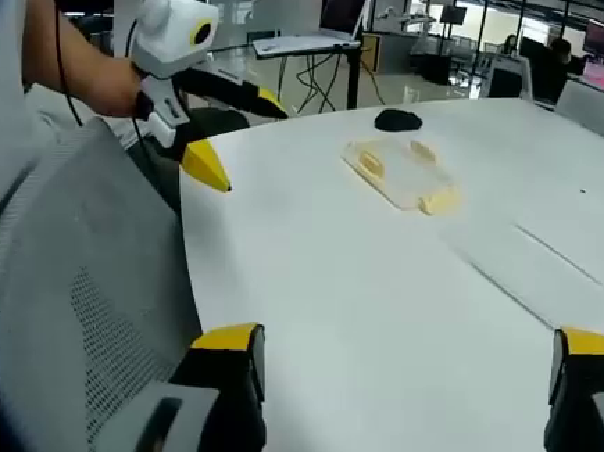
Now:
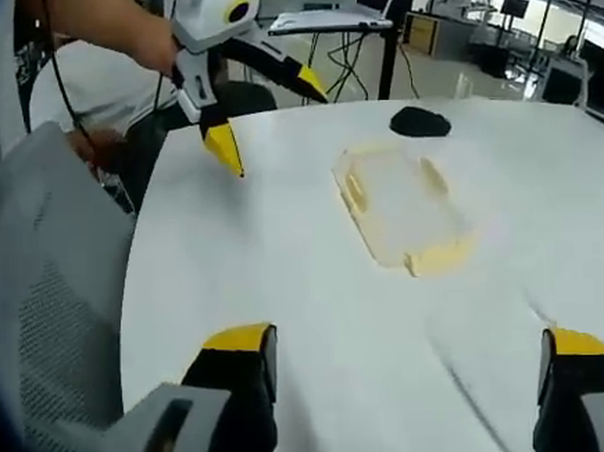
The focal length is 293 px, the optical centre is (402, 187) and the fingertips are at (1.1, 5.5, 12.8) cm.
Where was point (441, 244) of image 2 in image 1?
[441, 193]
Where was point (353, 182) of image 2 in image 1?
[369, 159]
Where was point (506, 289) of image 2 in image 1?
[496, 218]
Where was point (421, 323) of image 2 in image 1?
[443, 240]
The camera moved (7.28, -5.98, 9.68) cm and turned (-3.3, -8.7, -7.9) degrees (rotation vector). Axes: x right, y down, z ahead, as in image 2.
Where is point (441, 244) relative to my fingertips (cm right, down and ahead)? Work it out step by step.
Match in image 1: (441, 193)
Lens distortion: small
Corrected for the turn = (441, 193) rotated by (3.3, 8.7, 7.9) degrees = (487, 185)
Parallax in y = 185 − 244 = -59 px
Pixels from centre = 185 − 187 = -2 px
Depth = (focal length × move down − pixels from centre × move ahead) ÷ parallax = (293 × (-5.98) − (-2) × 9.68) ÷ (-59) = (-1752.14 − (-19.36)) ÷ (-59) = -1732.78 ÷ (-59) = 29.4 cm
Right of the camera ≈ 4.0 cm
Down from the camera ≈ 5.9 cm
From the fingertips = (right, down, depth) − fingertips = (4.0, 5.9, 29.4) − (1.1, 5.5, 12.8) = (2.9, 0.4, 16.6) cm
Between the fingers? no
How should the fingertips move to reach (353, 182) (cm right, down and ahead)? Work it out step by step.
Match in image 1: (369, 159)
Lens distortion: small
Corrected for the turn = (369, 159) rotated by (3.3, 8.7, 7.9) degrees = (419, 141)
Parallax in x = 419 − 353 = 66 px
Pixels from centre = 419 − 402 = 17 px
Depth = (focal length × move right − pixels from centre × move ahead) ÷ parallax = (293 × 7.28 − 17 × 9.68) ÷ 66 = (2133.04 − 164.56) ÷ 66 = 1968.48 ÷ 66 = 29.8 cm
Right of the camera = (x − centre x) × depth ÷ focal length = (353 − 402) × 29.8 ÷ 293 = -5.0 cm
Down from the camera = (y − centre y) × depth ÷ focal length = (182 − 187) × 29.8 ÷ 293 = -0.5 cm
From the fingertips = (right, down, depth) − fingertips = (-5.0, -0.5, 29.8) − (1.1, 5.5, 12.8) = (-6.1, -6.0, 17.0) cm
Between the fingers? no
